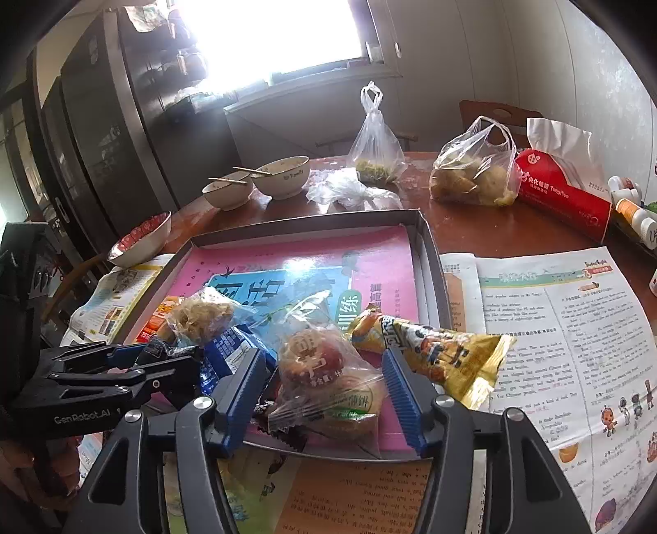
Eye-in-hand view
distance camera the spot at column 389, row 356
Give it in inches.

4 inches

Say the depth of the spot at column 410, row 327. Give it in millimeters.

125 millimeters

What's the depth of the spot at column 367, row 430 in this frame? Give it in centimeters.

11 centimeters

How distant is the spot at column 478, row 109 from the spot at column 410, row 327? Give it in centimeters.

110 centimeters

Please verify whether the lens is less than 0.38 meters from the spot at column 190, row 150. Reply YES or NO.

NO

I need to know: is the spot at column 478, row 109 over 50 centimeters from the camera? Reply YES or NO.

YES

